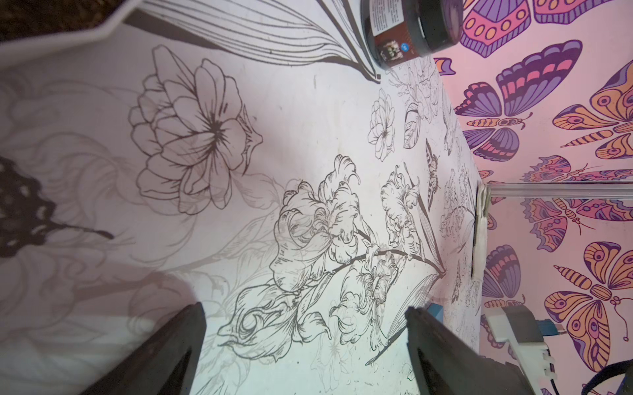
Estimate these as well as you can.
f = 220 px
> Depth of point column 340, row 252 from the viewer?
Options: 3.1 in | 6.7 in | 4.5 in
6.7 in
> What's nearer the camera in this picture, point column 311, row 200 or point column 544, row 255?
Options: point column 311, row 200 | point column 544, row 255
point column 311, row 200
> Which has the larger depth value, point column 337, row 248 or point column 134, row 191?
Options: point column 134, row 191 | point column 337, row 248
point column 337, row 248
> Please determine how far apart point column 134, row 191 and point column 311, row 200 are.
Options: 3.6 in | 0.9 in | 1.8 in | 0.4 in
3.6 in
